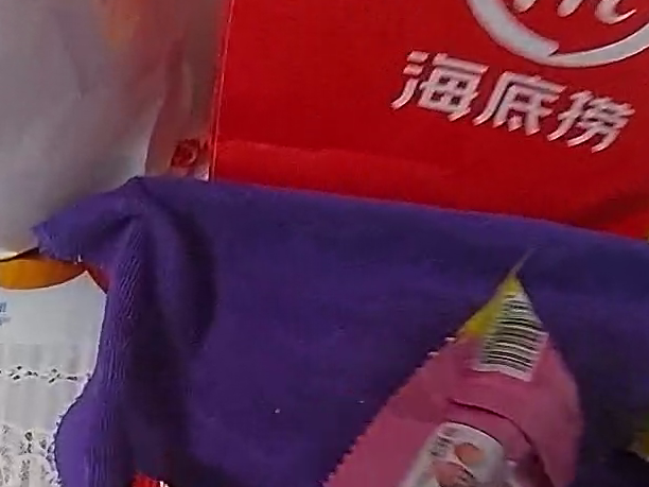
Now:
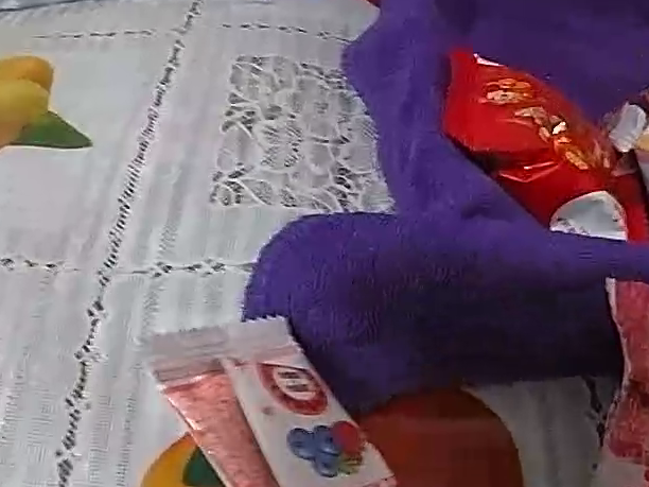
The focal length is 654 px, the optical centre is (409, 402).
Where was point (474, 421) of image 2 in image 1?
out of view
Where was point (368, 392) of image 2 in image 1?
out of view
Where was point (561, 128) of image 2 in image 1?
out of view
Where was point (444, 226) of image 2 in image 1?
out of view
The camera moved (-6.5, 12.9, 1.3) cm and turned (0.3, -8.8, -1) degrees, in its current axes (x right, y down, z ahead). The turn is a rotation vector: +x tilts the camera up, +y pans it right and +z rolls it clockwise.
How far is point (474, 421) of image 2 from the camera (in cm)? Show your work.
Same point in image 1: out of view, so can't triangulate
Depth by eye ~ 15.0 cm
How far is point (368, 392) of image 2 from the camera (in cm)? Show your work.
Same point in image 1: out of view, so can't triangulate
Depth by eye ~ 14.4 cm
